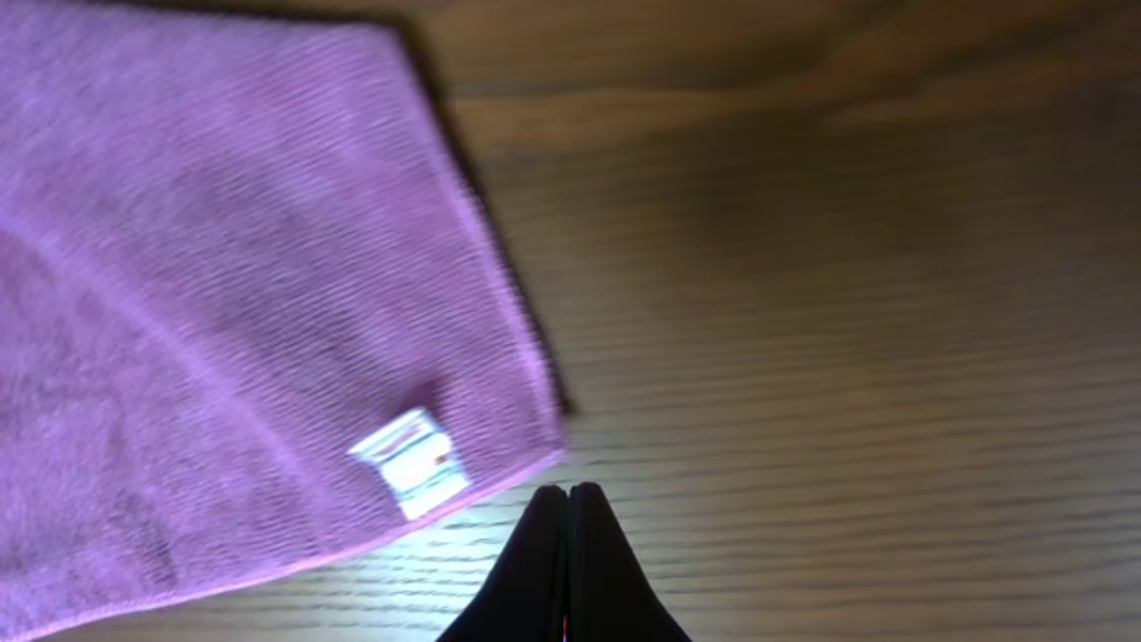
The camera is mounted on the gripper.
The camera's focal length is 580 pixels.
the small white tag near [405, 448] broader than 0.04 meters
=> No
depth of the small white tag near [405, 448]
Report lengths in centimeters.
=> 16.9 centimeters
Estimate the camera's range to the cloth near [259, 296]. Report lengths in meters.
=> 0.166 meters
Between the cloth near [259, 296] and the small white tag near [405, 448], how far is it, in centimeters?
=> 6.1 centimeters
